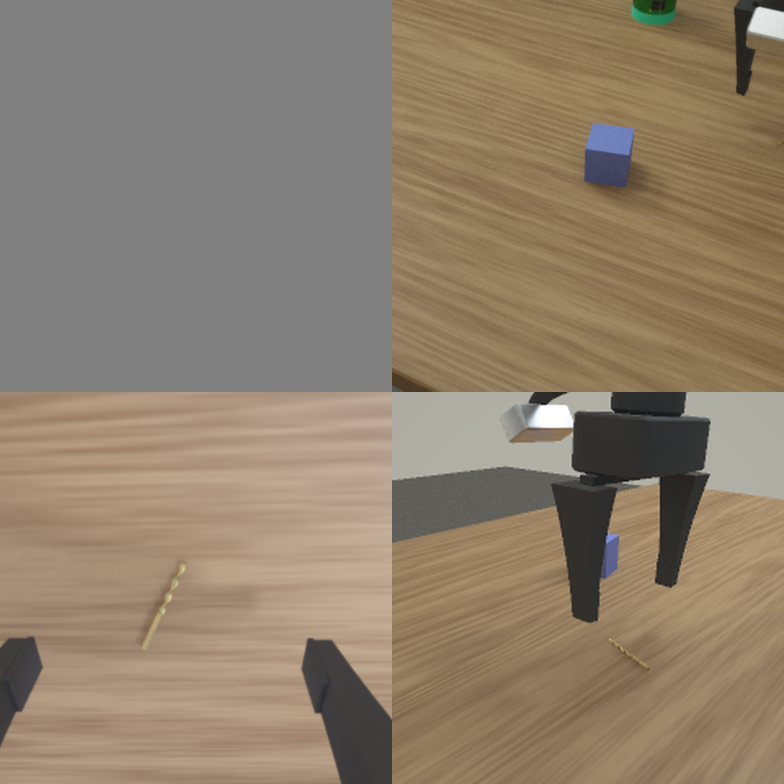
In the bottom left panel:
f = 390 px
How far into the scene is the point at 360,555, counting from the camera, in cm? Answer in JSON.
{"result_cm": 17.2}
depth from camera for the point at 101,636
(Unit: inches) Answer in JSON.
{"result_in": 7.9}
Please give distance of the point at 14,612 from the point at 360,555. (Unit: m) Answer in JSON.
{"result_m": 0.168}
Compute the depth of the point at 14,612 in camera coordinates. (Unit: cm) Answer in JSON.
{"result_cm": 19.5}
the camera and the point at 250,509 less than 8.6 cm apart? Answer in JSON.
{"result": false}
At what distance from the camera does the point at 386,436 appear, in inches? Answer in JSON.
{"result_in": 5.7}
